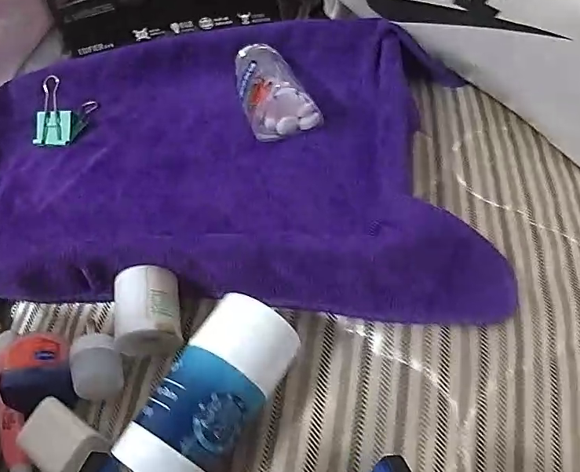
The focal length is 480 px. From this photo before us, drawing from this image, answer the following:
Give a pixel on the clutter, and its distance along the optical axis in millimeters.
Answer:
[111, 386], 186 millimeters

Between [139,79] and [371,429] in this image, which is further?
[139,79]

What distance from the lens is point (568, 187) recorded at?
23.5 cm

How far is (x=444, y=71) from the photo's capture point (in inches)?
11.76

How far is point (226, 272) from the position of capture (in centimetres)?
19.7

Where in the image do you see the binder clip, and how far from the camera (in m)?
(58, 125), 0.324 m

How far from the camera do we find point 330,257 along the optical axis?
180 millimetres

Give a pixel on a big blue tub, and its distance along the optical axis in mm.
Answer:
(206, 394), 153 mm

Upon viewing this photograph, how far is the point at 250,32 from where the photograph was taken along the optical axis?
326 mm

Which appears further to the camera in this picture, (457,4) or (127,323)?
(457,4)

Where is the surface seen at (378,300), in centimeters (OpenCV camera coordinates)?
(3.5, 2.5, 18.8)

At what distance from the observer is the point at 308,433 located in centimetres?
17.0

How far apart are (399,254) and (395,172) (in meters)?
0.05

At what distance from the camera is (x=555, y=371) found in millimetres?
169

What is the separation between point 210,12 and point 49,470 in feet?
1.22

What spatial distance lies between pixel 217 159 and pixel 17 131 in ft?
0.67

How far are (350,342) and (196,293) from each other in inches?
2.85

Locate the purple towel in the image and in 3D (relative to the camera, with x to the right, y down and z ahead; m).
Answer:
[174,198], at (-0.063, -0.022, 0.264)

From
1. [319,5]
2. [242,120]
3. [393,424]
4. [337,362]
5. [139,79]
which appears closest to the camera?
[393,424]

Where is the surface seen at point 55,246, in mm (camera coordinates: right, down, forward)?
(-109, 2, 207)

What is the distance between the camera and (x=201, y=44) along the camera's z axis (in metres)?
0.34

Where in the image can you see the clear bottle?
(276, 96)
